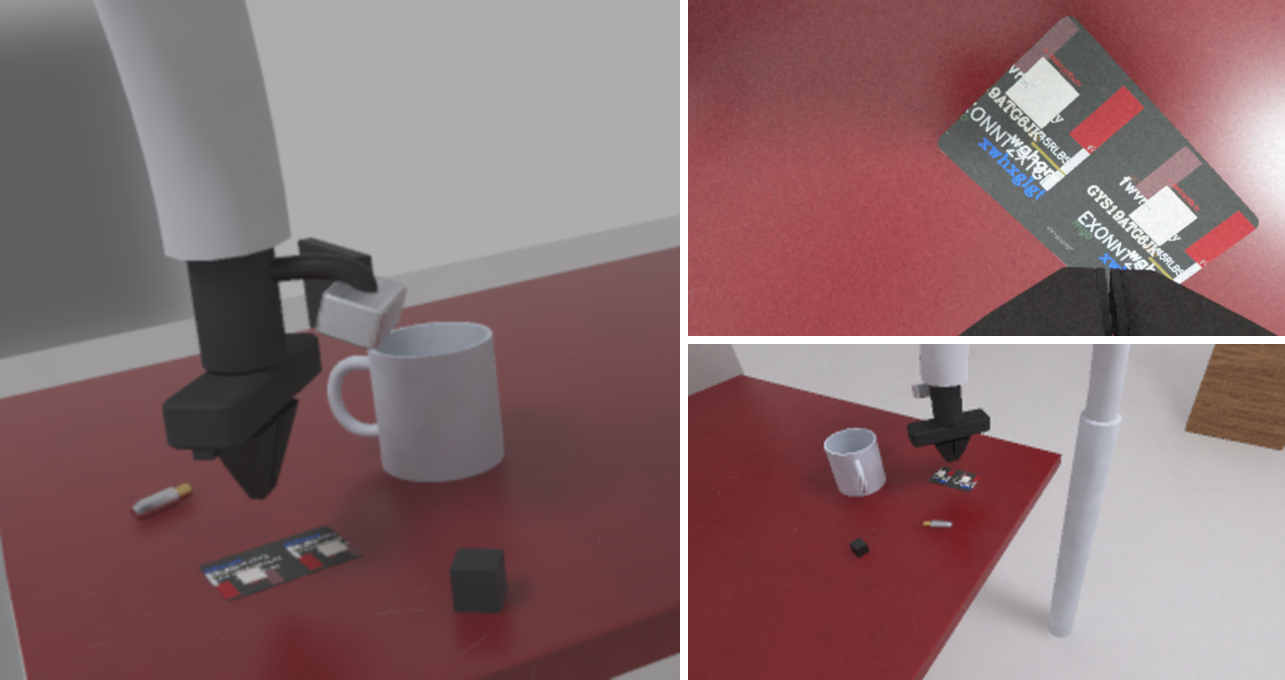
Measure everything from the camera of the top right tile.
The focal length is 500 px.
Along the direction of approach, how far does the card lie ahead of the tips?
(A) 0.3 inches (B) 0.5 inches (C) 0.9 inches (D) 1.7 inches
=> D
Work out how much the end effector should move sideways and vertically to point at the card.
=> Left by 0.0 inches, then up by 0.5 inches
